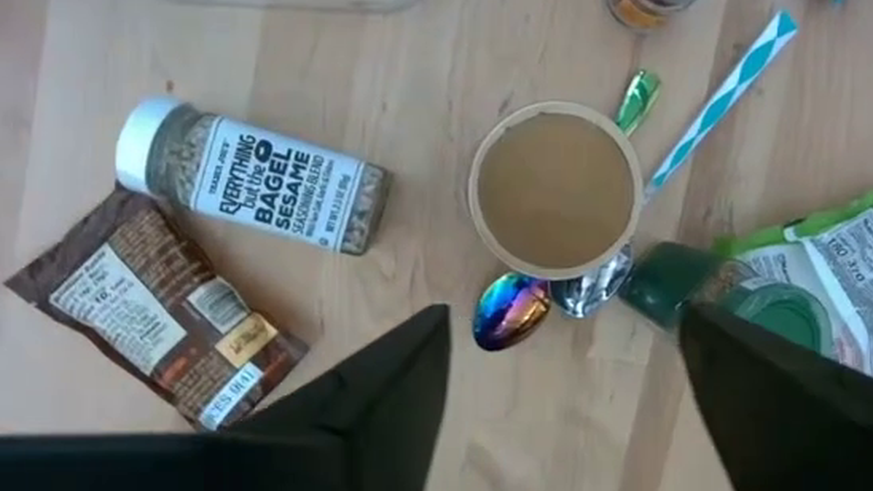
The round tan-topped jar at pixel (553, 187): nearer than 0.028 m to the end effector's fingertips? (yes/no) no
